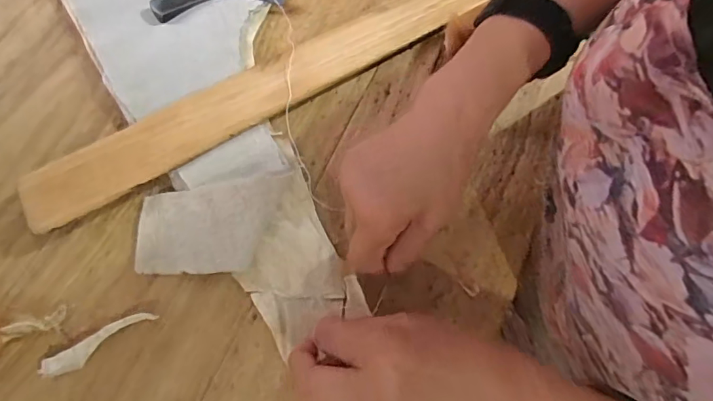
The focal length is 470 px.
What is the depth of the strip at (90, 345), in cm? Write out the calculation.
Opposite edges: (41, 376), (154, 314)
Physical size ≈ 9.1 cm
Size in pixels = √((154 − 41)² + (376 − 314)²) = 129 px
Depth = focal length × physical size / size in pixels = 470 × 9.1 / 129 = 33.2 cm
